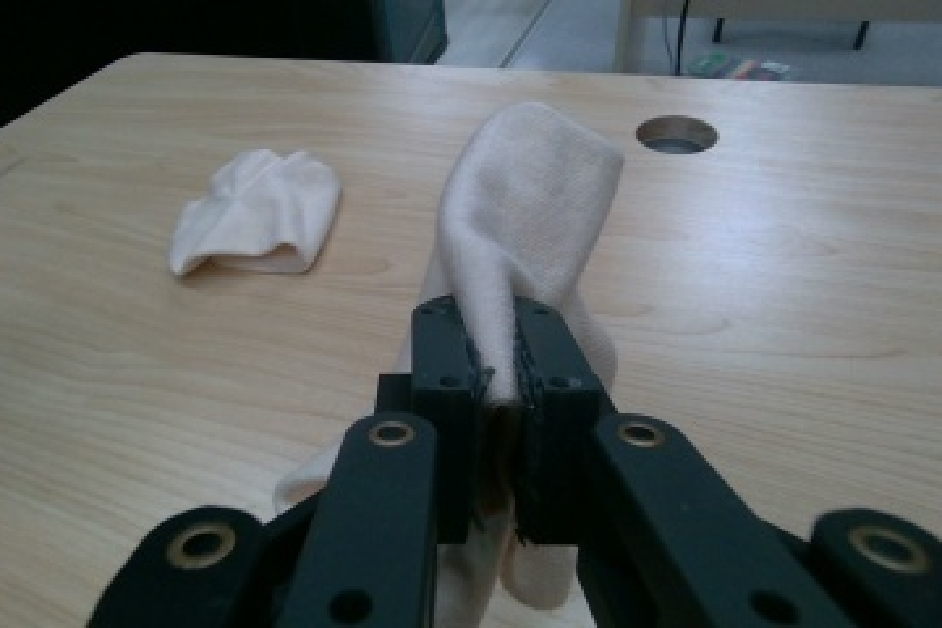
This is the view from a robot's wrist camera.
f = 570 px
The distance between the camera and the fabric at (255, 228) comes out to 12.2 inches.
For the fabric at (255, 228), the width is 3.7 inches.
